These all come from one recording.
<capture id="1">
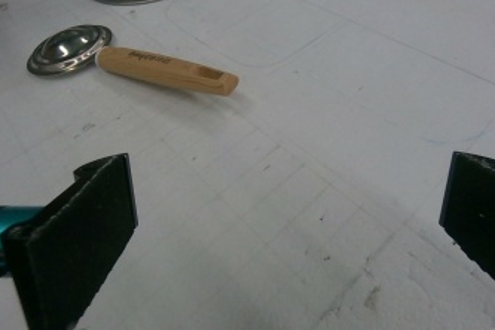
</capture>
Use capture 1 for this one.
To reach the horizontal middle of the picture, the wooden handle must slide right.
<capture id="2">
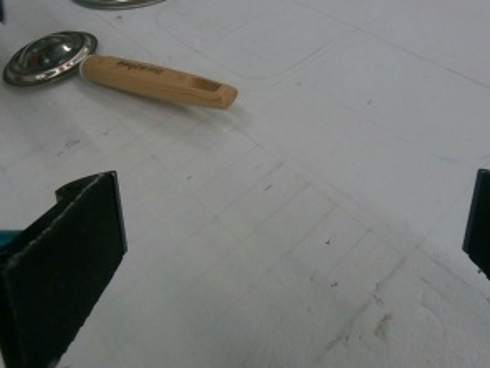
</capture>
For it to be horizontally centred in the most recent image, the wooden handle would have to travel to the right.
